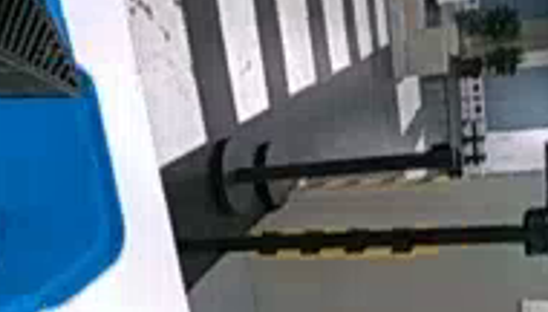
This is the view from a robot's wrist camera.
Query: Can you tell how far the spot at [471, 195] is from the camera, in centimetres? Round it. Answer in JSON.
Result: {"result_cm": 276}
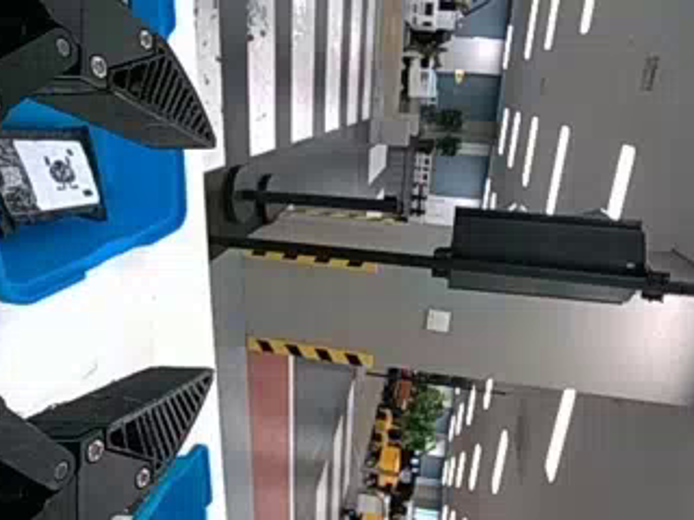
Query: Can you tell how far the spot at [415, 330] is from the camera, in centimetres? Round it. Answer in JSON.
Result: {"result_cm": 271}
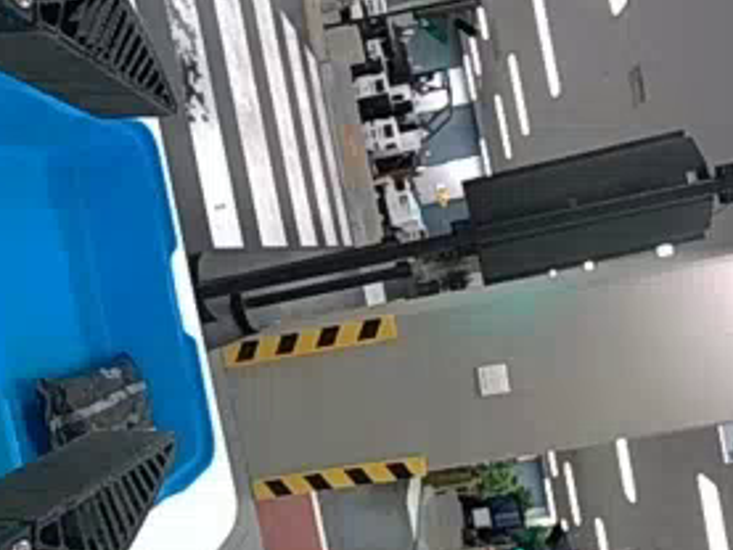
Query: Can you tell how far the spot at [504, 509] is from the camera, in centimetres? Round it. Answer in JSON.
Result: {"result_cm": 824}
